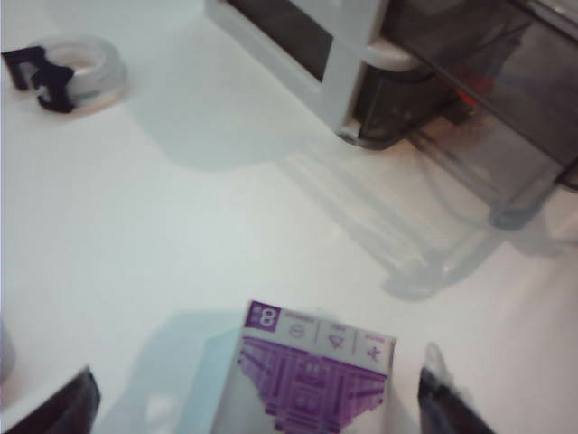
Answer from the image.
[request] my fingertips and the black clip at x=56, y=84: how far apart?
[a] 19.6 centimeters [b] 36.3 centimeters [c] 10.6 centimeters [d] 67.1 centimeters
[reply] [a]
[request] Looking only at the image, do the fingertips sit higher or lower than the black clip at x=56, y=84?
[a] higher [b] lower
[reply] [b]
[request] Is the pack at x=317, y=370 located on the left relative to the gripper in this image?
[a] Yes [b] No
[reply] [b]
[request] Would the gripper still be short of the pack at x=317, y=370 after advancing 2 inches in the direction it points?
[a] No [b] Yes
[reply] [a]
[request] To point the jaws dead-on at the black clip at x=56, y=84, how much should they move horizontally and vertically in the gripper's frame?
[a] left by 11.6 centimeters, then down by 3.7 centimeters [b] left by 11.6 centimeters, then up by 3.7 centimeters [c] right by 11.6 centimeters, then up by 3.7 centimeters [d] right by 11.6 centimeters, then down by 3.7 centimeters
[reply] [b]
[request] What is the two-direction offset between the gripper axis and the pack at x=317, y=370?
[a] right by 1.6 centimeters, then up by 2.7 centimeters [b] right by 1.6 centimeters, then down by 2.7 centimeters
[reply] [b]
